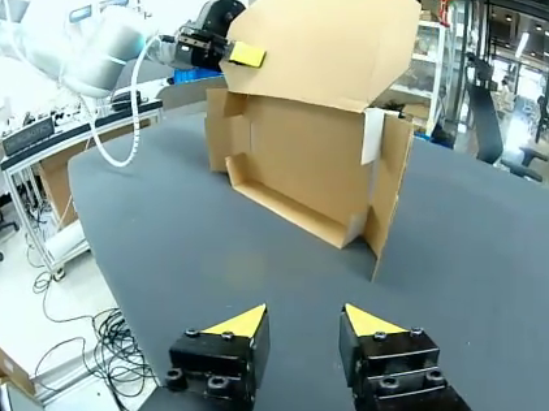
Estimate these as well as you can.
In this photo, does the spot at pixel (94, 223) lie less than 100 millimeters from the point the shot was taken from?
No

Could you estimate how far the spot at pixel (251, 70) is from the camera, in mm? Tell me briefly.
Somewhere near 284 millimeters.

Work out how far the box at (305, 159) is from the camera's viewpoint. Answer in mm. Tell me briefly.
Close to 319 millimeters.

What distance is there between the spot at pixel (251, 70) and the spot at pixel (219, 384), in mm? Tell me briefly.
approx 298 millimeters

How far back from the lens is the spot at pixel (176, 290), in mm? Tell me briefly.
Roughly 227 millimeters from the viewpoint.

